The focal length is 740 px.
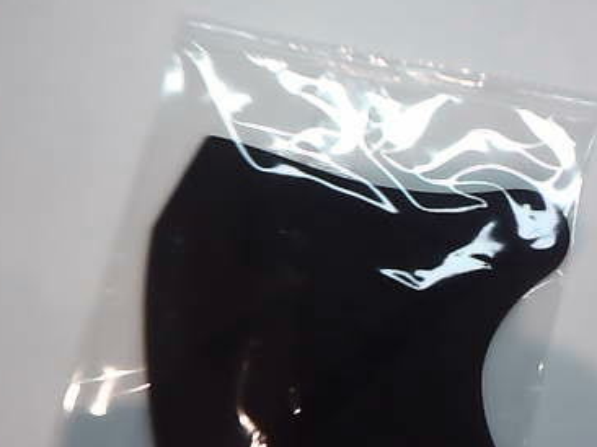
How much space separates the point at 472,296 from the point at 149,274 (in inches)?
3.52

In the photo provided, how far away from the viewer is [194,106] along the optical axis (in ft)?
0.714

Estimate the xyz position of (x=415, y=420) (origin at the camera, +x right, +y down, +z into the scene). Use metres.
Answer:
(0.031, 0.052, 0.193)

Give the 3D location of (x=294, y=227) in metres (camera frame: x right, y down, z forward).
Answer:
(-0.001, 0.001, 0.206)

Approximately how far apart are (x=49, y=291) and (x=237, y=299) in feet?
0.178

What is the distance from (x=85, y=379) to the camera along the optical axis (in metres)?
0.204

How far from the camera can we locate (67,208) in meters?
0.215

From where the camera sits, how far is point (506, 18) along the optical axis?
0.704ft

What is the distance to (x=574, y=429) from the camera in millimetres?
191

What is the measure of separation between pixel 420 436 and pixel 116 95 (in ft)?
0.425

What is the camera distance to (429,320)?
197 millimetres

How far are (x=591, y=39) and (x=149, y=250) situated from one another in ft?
0.450

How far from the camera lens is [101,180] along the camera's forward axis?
8.50 inches

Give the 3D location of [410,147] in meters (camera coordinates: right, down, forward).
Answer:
(0.031, -0.021, 0.209)

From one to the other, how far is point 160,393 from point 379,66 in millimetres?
111

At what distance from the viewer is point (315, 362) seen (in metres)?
0.197

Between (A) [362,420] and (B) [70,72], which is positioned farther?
(B) [70,72]

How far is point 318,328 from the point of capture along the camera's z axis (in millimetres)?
199

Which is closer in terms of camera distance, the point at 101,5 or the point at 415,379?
the point at 415,379

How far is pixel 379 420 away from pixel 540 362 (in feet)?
0.149

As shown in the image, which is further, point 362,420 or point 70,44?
point 70,44
